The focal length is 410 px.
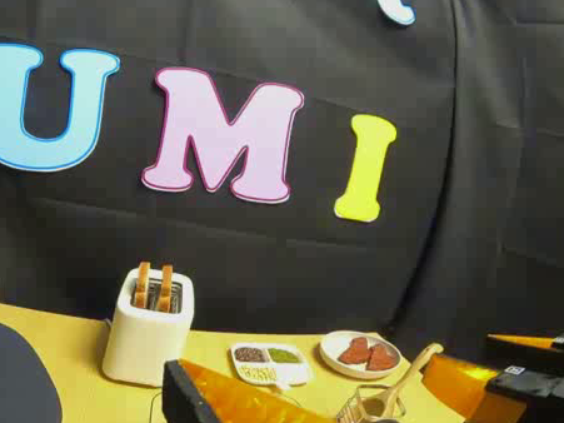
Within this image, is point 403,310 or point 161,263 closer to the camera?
point 161,263

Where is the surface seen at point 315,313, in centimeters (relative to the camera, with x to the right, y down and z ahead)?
(11.3, 30.7, 108.3)

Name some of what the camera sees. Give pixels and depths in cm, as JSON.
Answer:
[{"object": "rice cooker", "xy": [10, 408], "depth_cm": 23.4}, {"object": "chopstick holder", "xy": [368, 407], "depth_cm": 56.1}]

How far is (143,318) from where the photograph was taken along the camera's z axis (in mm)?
554

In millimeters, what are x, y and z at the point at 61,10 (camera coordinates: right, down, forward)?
(-431, -509, 674)

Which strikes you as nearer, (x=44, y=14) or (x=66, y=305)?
(x=44, y=14)

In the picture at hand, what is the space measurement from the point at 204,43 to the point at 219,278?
0.614 m

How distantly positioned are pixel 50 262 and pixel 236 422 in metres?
0.816

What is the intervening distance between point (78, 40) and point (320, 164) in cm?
65.3

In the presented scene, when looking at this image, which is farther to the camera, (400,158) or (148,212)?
(400,158)

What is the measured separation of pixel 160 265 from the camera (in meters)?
0.874

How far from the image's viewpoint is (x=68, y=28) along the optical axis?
0.690 meters

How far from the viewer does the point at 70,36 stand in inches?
27.42

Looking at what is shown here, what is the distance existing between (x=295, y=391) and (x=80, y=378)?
394 mm

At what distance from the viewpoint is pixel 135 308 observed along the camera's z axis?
56.7 cm

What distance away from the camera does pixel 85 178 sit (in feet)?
2.511

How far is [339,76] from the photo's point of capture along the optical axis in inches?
38.01

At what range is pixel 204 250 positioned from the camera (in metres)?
0.912
